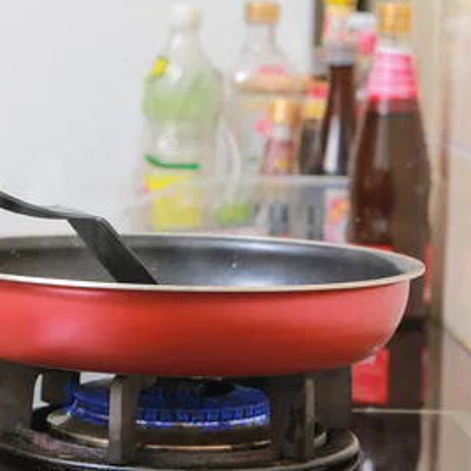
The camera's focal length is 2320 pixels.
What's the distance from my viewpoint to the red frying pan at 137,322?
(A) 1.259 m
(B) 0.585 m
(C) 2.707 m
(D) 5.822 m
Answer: A
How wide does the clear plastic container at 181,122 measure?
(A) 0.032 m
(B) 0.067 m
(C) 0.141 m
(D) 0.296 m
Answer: B
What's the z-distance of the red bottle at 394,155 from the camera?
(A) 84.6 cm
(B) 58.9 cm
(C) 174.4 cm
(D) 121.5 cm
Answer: C
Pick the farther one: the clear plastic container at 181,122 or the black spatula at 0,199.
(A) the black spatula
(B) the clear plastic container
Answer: B
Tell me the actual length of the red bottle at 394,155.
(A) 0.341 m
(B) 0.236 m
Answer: B
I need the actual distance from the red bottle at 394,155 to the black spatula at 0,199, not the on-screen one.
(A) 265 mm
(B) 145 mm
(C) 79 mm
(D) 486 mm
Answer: D
